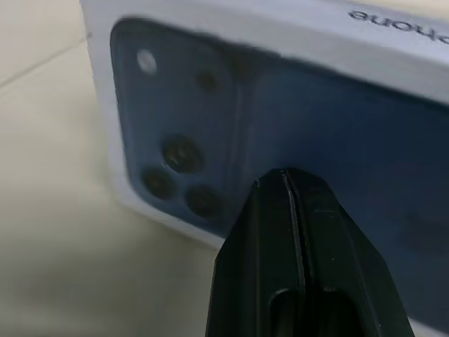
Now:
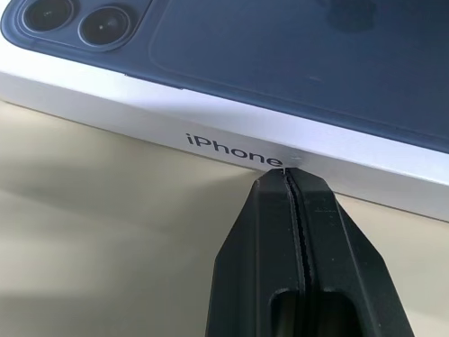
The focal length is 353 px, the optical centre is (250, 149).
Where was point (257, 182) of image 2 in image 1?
on the gripper
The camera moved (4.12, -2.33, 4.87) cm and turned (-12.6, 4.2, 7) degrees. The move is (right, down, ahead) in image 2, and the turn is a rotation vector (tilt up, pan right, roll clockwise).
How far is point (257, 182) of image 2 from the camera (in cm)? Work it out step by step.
In image 1: it moves with the camera, so can't triangulate
Estimated depth ≈ 8.3 cm
